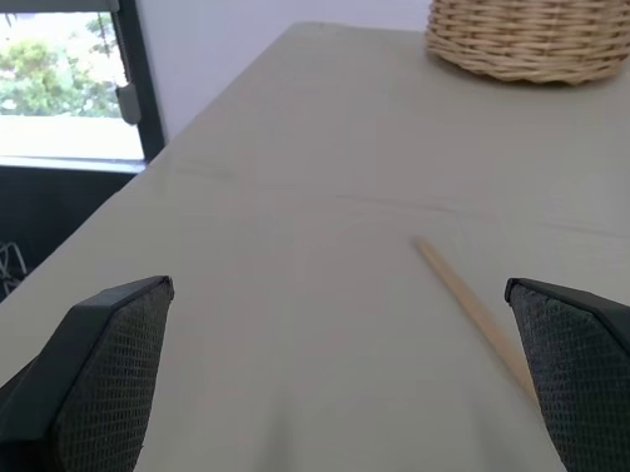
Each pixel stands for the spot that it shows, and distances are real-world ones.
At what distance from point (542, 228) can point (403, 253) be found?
0.088m

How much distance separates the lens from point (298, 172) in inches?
13.56

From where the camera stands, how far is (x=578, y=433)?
0.079 meters

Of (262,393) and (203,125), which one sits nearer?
(262,393)

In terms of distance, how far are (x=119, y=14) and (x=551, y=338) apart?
107.1cm

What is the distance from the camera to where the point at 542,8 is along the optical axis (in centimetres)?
44.9

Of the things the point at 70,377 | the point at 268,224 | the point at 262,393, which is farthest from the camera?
the point at 268,224

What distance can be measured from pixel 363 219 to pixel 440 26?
0.309 m

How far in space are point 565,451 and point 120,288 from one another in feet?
0.273

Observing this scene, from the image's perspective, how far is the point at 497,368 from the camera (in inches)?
7.99

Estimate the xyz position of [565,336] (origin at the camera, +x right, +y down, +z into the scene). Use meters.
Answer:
(0.042, 0.017, 0.083)

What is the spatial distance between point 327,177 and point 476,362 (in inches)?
6.77

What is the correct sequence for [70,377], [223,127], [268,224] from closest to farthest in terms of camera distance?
1. [70,377]
2. [268,224]
3. [223,127]

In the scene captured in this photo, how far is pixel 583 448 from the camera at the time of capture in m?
0.078

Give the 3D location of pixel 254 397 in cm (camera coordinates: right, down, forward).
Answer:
(-2.3, 6.3, 18.8)

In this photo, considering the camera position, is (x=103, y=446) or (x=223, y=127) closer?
(x=103, y=446)

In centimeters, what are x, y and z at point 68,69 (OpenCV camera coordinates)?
(-56.8, -38.4, 112.3)

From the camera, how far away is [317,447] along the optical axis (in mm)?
172

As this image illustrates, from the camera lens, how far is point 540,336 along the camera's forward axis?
91 millimetres

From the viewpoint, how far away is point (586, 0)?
1.450ft

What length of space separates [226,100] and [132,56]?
26.78 inches

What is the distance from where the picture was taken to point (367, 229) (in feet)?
0.938

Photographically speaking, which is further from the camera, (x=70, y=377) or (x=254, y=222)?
(x=254, y=222)
